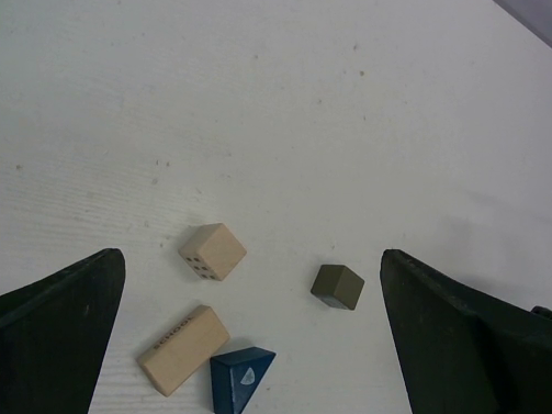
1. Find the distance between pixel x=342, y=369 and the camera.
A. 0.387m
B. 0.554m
A
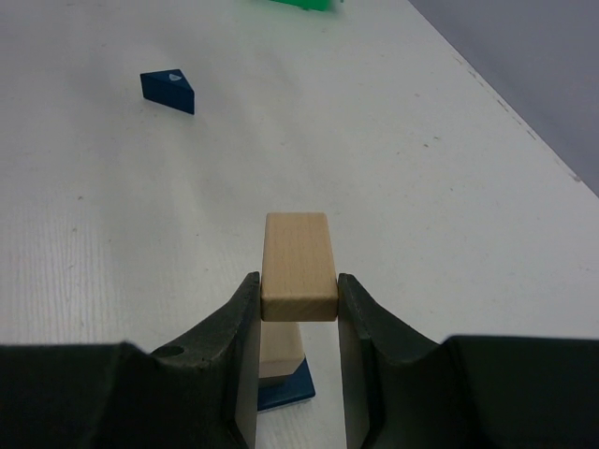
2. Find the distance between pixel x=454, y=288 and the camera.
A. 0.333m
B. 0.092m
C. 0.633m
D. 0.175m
A
